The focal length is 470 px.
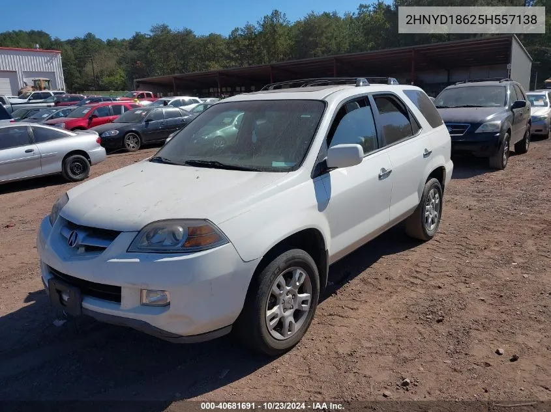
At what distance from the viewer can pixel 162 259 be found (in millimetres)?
2775

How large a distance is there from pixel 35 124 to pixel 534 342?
1020 centimetres

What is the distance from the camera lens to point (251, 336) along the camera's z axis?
10.3ft

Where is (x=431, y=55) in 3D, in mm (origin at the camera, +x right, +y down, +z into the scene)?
(10713, -10311, 32344)

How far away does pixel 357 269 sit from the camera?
4934 mm

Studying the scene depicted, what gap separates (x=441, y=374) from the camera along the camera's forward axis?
10.2 feet

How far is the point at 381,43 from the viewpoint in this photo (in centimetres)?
6812

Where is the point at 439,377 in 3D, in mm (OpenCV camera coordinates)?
(1071, 1122, 3092)

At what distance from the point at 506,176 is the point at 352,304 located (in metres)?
6.81

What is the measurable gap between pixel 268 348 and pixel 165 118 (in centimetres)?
1441

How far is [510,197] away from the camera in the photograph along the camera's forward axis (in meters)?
7.76

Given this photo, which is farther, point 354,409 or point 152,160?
point 152,160

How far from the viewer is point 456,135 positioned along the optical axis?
9844mm

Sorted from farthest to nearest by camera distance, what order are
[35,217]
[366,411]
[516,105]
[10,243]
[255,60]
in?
[255,60] → [516,105] → [35,217] → [10,243] → [366,411]

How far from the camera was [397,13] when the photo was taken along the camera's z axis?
6556cm

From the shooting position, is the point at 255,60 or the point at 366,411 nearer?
the point at 366,411

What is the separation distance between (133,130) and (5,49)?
3930 centimetres

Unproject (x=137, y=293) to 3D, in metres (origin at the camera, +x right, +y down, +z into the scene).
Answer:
(-0.82, 0.53, 2.82)

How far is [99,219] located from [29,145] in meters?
8.12

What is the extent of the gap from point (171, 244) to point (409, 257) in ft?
10.5

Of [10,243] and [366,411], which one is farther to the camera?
[10,243]

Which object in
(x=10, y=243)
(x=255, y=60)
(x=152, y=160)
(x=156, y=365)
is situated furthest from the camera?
(x=255, y=60)

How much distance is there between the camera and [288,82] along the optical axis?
5.58 meters
